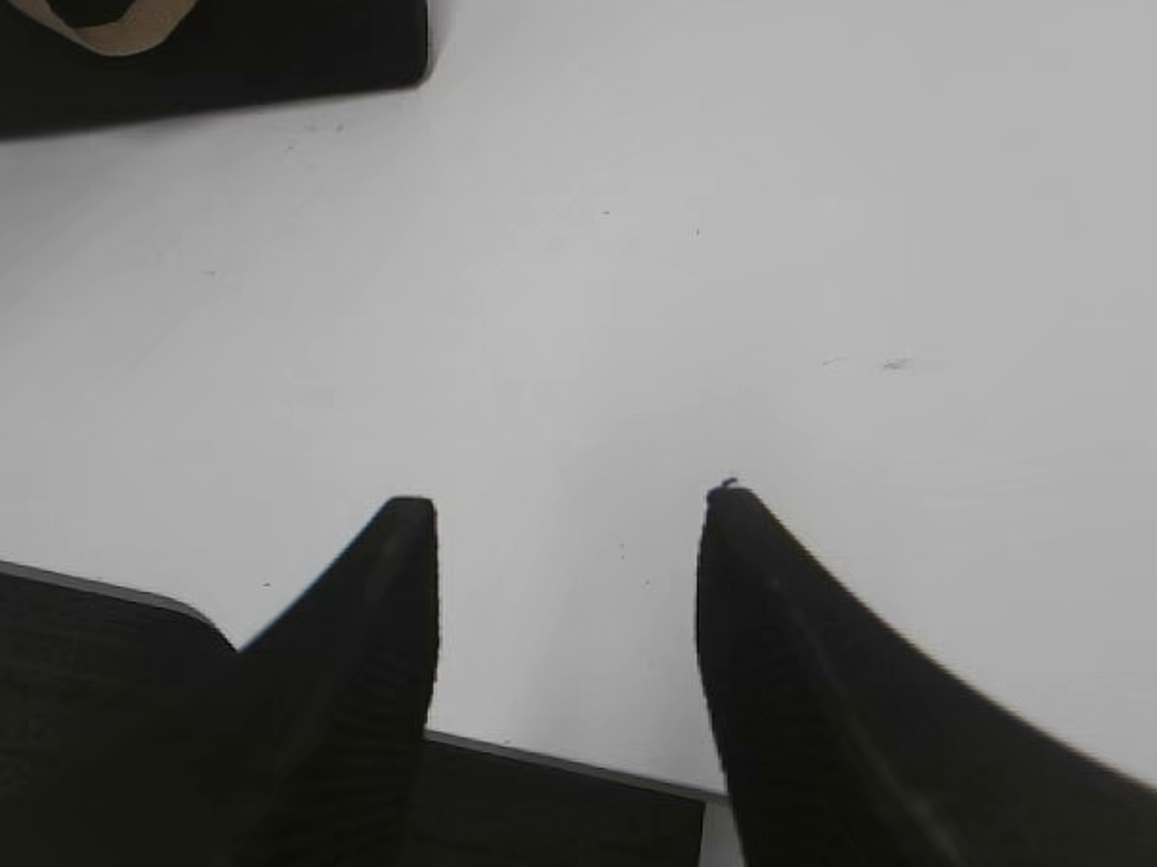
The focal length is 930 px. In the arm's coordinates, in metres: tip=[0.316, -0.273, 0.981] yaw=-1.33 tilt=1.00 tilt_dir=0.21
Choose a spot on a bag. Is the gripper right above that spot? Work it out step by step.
Bag: pixel (218, 37)
Spot straight below the gripper: (537, 828)
Error right in the image: about -0.149 m
Error up in the image: about 0.326 m
Image right, in the arm's axes = (cos(yaw), sin(yaw)) = (cos(-1.33), sin(-1.33)) = (0.238, -0.971)
Image up, in the arm's axes = (-sin(yaw), cos(yaw)) = (0.971, 0.238)
Move = error right * image right + error up * image up = -0.149 * (0.238, -0.971) + 0.326 * (0.971, 0.238) = (0.281, 0.222) m
Goal = tip + move = (0.316, -0.273) + (0.281, 0.222) = (0.597, -0.051) m
Distance to move = sqrt(0.281^2 + 0.222^2) = 0.358 m
Lined up (within 0.02 m)? 0.358 >= 0.02, so no
